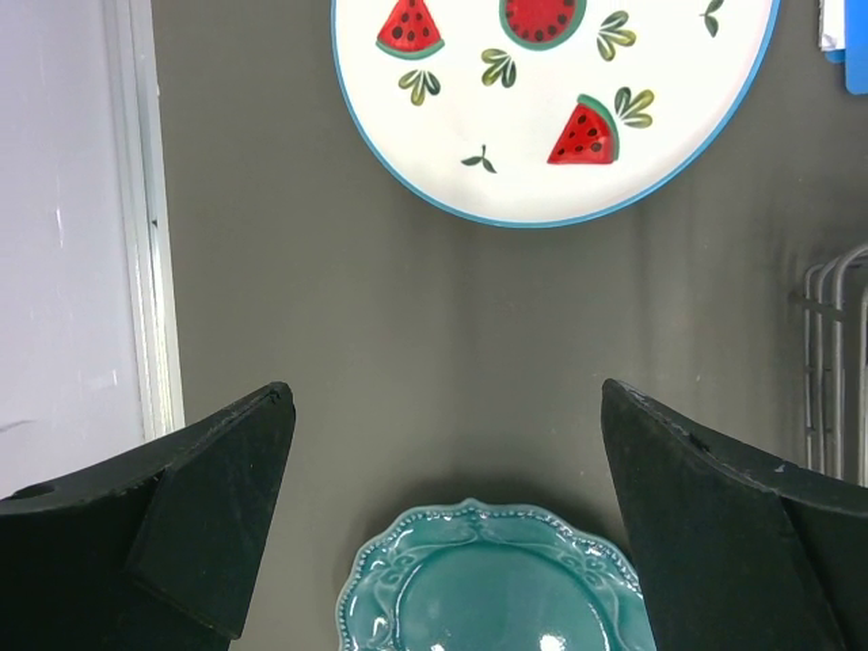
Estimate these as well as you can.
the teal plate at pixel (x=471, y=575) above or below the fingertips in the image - Below.
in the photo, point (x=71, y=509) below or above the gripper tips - Below.
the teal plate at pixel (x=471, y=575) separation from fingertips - 21.7 centimeters.
